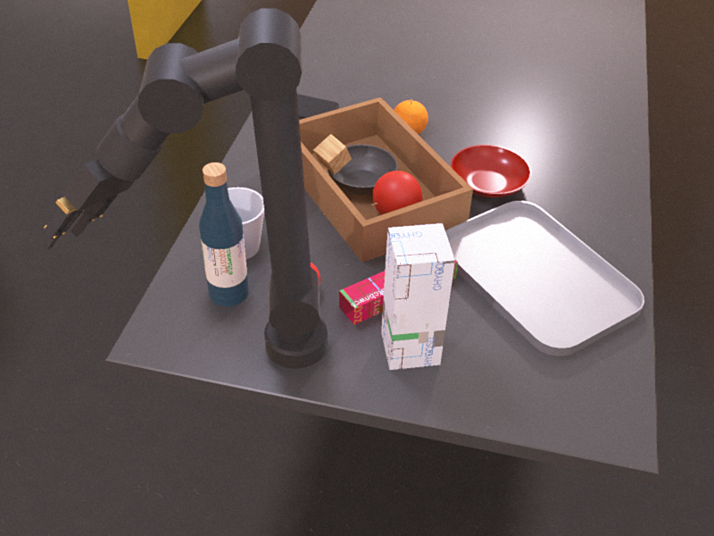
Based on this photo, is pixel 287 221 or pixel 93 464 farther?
pixel 93 464

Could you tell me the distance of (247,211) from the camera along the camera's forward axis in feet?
4.391

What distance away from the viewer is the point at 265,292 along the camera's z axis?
1274 millimetres

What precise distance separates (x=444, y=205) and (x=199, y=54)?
0.566 metres

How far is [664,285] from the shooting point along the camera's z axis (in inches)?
94.49

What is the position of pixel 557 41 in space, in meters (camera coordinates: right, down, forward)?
(0.440, -0.497, 1.849)

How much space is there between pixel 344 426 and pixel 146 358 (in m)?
0.926

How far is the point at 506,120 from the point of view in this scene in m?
1.623

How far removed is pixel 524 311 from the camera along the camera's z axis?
1254 millimetres

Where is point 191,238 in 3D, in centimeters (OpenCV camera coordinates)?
(-26.7, -4.7, 135.8)

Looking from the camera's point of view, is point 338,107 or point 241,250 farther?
point 338,107

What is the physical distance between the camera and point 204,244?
117.8 cm

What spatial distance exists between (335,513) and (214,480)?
0.286 metres

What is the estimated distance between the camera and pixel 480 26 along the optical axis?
1891mm

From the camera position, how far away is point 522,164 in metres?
1.482

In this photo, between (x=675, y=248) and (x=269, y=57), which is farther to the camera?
(x=675, y=248)

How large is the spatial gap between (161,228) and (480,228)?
1.391m

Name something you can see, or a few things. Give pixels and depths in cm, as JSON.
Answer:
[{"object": "box", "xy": [416, 295], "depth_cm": 107.3}, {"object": "bowl", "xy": [364, 169], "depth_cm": 148.8}]
